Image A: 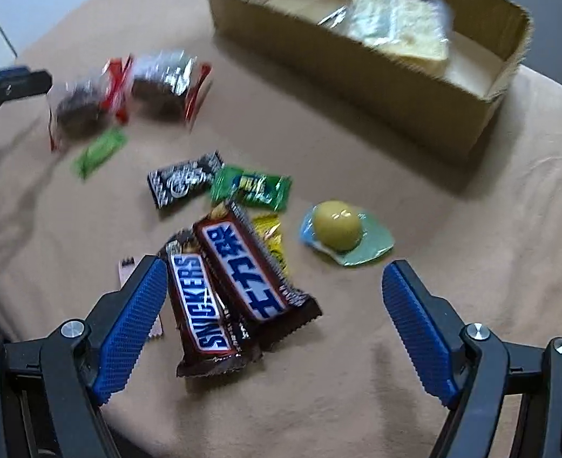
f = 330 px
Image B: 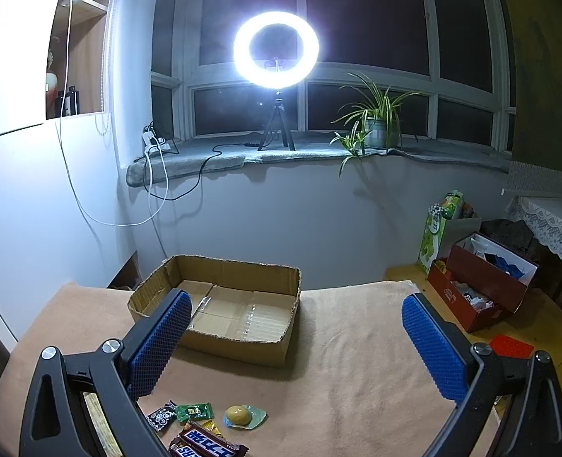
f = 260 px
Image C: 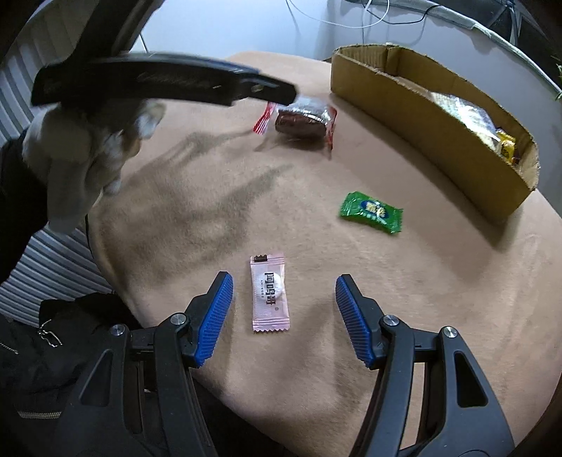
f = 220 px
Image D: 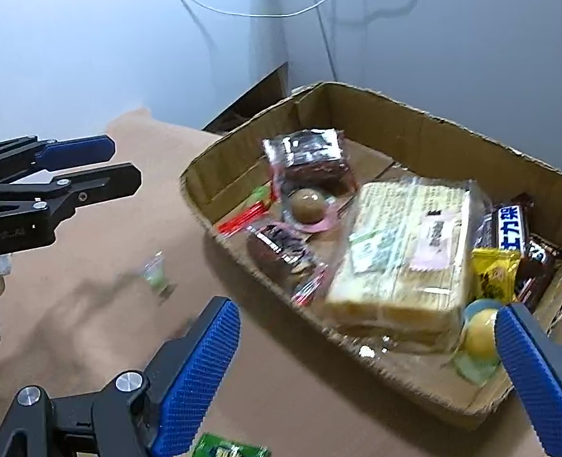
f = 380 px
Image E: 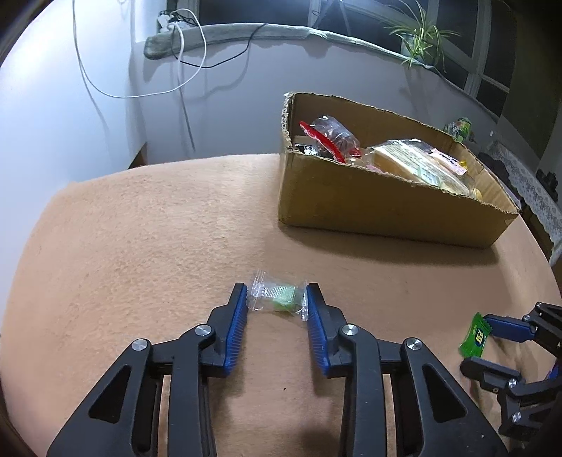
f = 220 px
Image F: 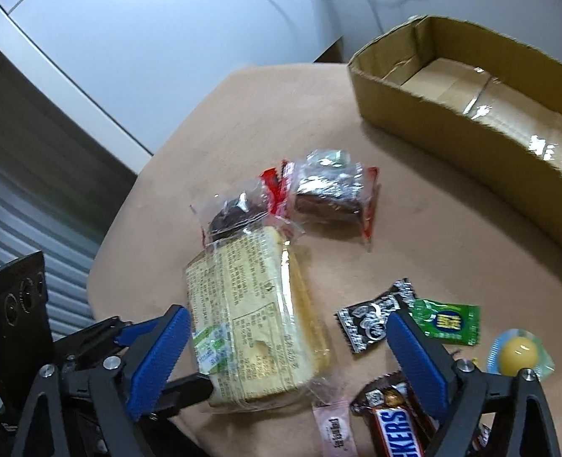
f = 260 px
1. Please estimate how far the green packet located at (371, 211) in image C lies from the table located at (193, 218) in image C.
Around 13.7 centimetres.
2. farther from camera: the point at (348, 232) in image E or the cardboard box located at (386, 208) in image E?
The point at (348, 232) in image E, by depth.
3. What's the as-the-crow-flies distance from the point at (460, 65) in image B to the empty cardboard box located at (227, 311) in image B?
I'd say 203.1 centimetres.
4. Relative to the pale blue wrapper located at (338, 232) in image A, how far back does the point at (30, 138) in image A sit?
The point at (30, 138) in image A is 6.5 centimetres farther back.
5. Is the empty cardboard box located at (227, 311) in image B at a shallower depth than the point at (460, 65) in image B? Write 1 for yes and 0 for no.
1
